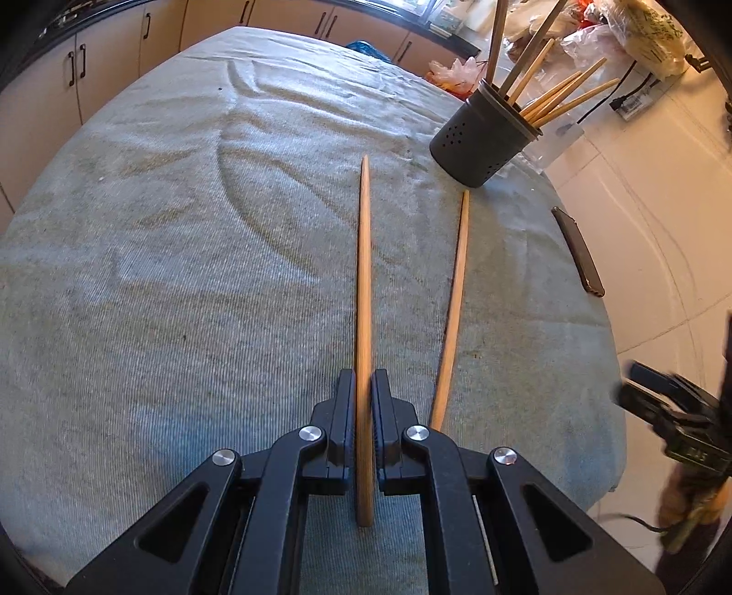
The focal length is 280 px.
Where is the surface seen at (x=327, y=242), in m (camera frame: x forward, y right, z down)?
(0.156, -0.021, -0.036)

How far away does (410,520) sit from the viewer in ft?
0.36

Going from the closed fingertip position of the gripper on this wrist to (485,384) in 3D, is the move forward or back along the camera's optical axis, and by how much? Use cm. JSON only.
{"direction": "forward", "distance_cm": 3.3}

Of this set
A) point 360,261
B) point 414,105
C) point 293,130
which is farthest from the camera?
point 414,105

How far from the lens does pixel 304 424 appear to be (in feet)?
0.37

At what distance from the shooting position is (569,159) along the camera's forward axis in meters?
0.53

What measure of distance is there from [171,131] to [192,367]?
0.564 feet

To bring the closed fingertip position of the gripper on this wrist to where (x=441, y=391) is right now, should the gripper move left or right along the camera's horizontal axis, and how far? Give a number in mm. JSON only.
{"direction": "right", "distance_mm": 42}

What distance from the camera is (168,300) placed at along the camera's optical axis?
10.6 cm

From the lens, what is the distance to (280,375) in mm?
117

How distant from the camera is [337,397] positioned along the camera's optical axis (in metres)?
0.10

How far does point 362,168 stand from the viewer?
197mm

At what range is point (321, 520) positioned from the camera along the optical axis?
95 millimetres

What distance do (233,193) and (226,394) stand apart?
112 millimetres

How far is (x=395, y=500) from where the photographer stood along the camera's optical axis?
111mm

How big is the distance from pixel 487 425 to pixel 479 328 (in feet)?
0.22

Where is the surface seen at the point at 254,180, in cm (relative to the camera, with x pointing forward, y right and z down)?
(15.3, -6.8, -7.7)

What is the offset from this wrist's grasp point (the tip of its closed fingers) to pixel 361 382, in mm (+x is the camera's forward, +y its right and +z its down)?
(-5, -1, 1)

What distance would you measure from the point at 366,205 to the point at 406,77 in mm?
402

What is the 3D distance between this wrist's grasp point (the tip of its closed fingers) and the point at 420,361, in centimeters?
3.7

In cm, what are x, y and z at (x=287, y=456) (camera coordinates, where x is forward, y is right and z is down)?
(6.7, -2.1, 4.1)

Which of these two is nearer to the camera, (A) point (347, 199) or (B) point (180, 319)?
(B) point (180, 319)

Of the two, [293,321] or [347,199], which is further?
[347,199]

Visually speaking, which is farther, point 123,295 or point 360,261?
point 360,261

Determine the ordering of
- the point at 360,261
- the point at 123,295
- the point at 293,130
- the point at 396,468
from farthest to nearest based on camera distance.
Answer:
the point at 293,130, the point at 360,261, the point at 123,295, the point at 396,468

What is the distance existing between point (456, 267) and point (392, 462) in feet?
0.50

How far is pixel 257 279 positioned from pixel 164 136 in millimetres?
141
